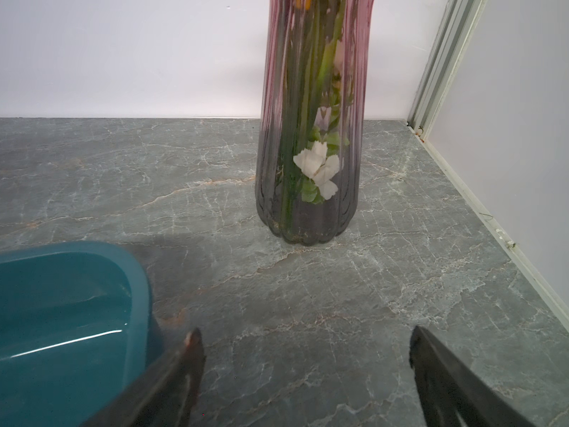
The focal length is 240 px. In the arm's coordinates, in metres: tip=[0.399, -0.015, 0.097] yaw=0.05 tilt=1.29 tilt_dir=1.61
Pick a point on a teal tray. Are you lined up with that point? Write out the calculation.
Teal tray: at (58, 321)
Going straight down, the gripper lands at: (302, 396)
Gap right in the picture ≈ -0.150 m
Gap up in the picture ≈ 0.026 m
Picture right, in the arm's axes = (cos(yaw), sin(yaw)) = (cos(0.05), sin(0.05)) = (0.999, 0.050)
Picture up, in the arm's axes = (-sin(yaw), cos(yaw)) = (-0.050, 0.999)
Move = gap right · picture right + gap up · picture up = -0.150 · (0.999, 0.050) + 0.026 · (-0.050, 0.999) = (-0.151, 0.018) m
Target = tip + move = (0.399, -0.015) + (-0.151, 0.018) = (0.248, 0.003) m
Distance to move = √((-0.151)² + 0.018²) = 0.152 m
Lined up (within 0.02 m)? 0.152 ≥ 0.02, so no
